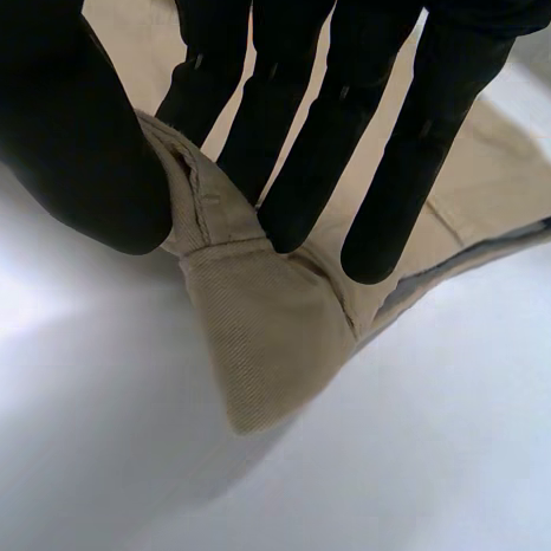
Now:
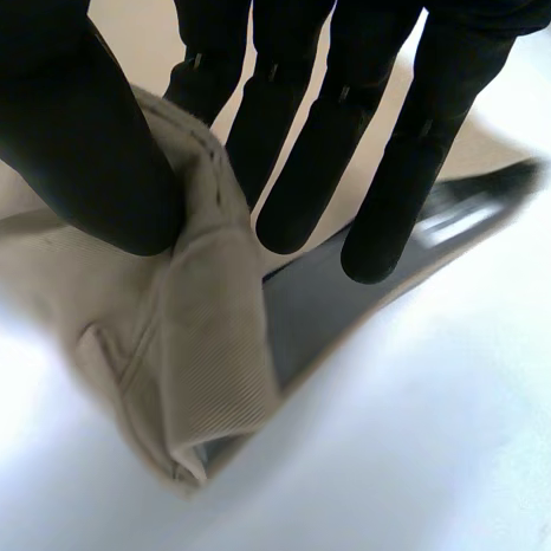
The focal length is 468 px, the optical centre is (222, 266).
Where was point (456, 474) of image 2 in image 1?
out of view
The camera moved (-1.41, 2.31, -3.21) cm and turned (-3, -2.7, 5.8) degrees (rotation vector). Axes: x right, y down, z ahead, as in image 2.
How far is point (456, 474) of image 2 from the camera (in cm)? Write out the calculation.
Same point in image 1: out of view, so can't triangulate
Depth ≈ 19.0 cm
